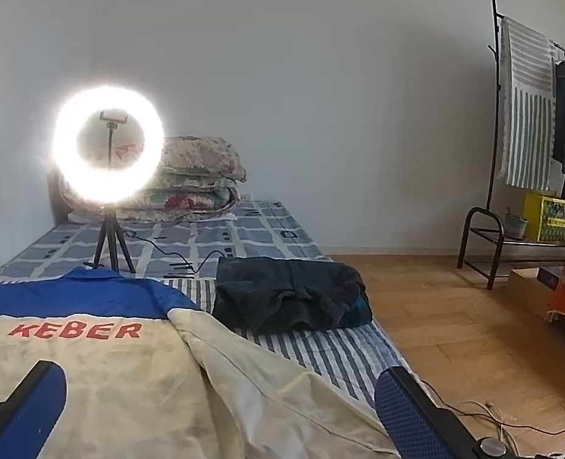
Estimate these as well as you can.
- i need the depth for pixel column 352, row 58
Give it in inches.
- Pixel column 352, row 58 sits about 79.5in away.
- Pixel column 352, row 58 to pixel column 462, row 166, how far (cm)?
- They're about 106.0cm apart.
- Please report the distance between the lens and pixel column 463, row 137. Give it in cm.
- Depth: 230.6cm.
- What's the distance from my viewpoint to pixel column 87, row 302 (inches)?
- Looks like 28.8in.
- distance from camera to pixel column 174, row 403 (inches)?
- Its depth is about 20.0in.
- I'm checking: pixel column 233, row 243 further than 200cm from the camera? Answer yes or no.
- no
